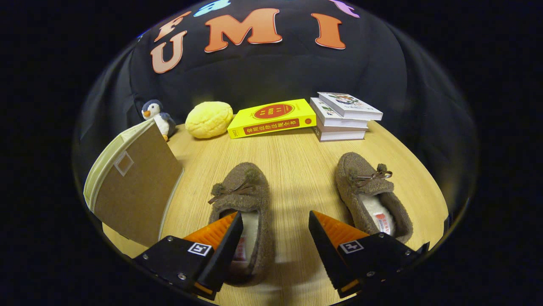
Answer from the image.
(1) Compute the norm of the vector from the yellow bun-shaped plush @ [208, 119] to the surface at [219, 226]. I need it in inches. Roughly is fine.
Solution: Approximately 15 in.
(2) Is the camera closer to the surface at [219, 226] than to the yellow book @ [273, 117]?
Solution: Yes.
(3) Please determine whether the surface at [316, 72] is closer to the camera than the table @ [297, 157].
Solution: No.
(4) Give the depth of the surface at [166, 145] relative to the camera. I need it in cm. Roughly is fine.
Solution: Approximately 24 cm.
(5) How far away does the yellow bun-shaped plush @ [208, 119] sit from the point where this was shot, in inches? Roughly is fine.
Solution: Approximately 15 in.
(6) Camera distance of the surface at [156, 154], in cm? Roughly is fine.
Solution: Approximately 21 cm.
